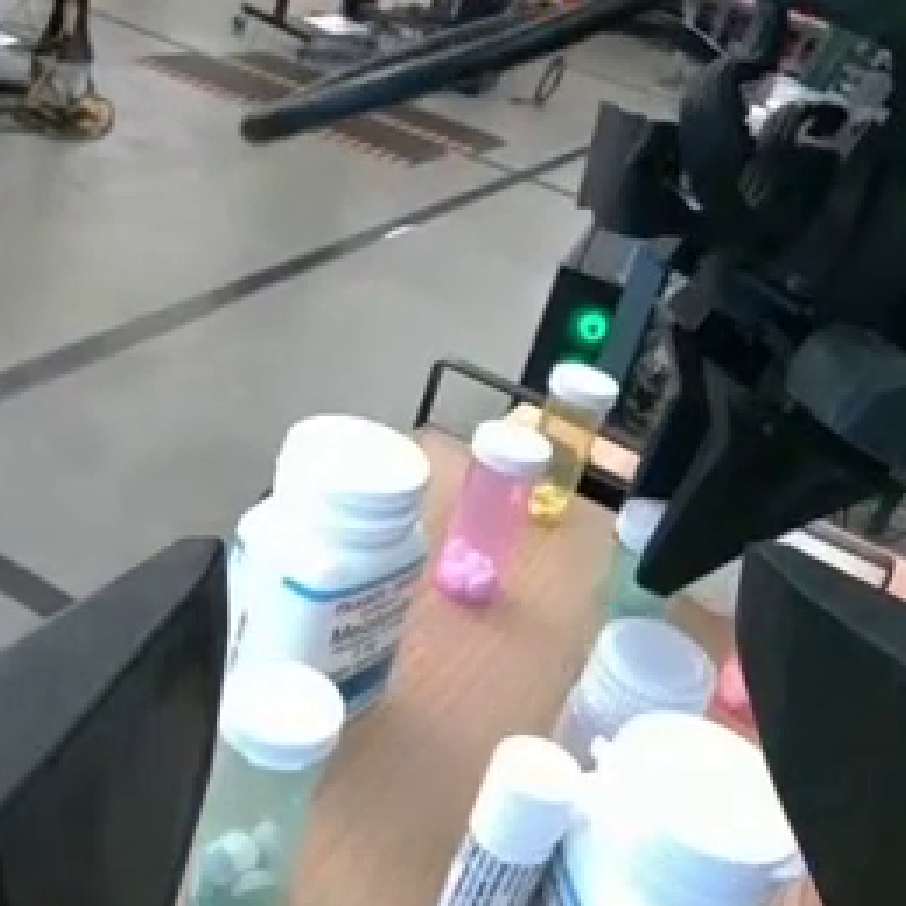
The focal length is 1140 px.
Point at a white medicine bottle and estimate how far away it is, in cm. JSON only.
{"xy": [330, 543], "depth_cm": 29.5}
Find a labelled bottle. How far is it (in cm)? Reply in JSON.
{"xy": [585, 390], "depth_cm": 44.3}
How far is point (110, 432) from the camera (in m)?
2.306
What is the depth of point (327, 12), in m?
5.631
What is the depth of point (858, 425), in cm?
30.3
